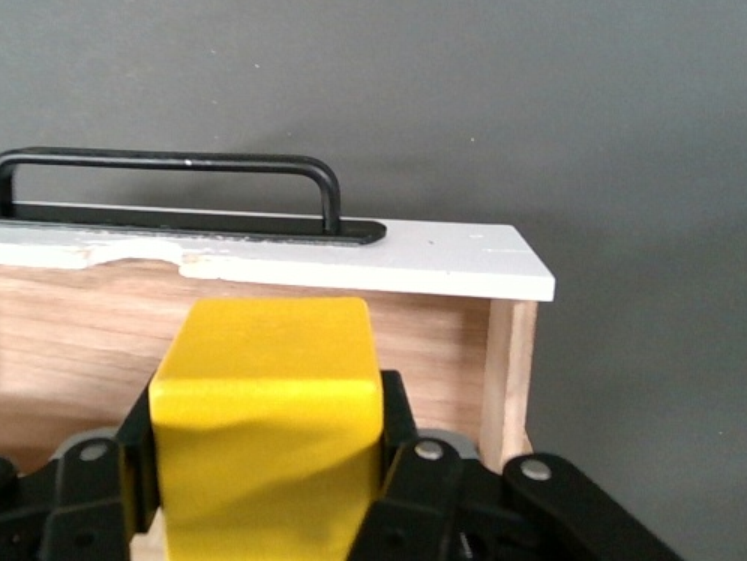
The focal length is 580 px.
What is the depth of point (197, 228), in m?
0.258
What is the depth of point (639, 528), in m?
0.092
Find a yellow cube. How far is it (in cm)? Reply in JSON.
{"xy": [266, 396], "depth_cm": 12.2}
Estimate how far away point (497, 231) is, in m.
0.274
